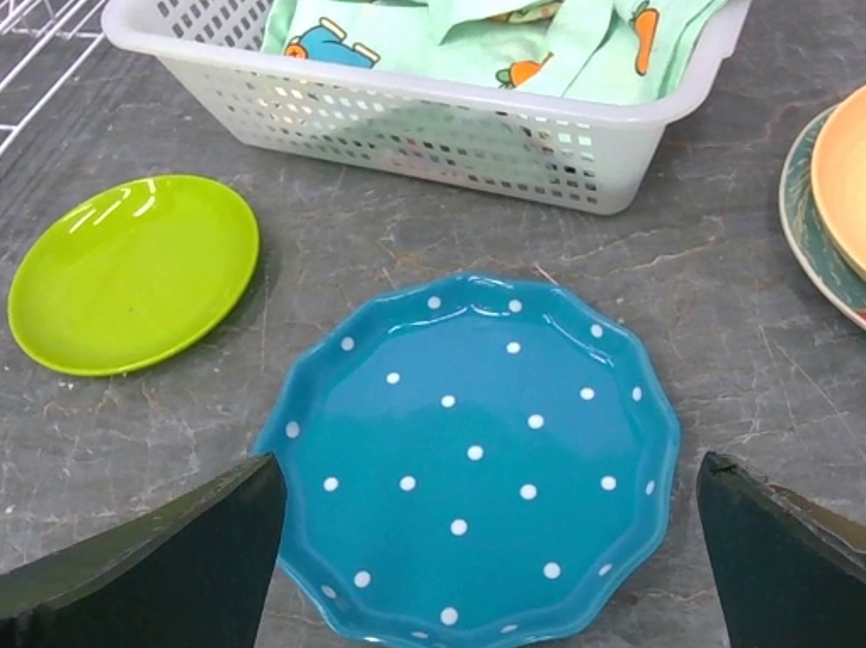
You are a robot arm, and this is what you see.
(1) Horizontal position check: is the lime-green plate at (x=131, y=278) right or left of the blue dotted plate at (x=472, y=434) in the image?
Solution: left
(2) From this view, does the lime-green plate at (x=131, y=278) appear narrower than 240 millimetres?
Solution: Yes
